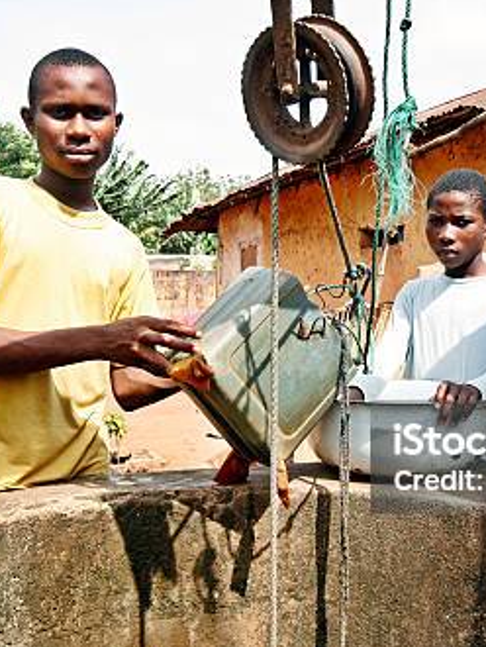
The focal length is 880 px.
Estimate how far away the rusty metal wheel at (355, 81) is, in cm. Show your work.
Edge pixels: (314, 13), (353, 146)
Physical span ≈ 27.2 cm
Span in pixels = sqrt((353 - 314)^2 + (146 - 13)^2) = 139 px
Distance from the camera = focal length * physical span / span in pixels = 880 * 27.2 / 139 = 172.2 cm
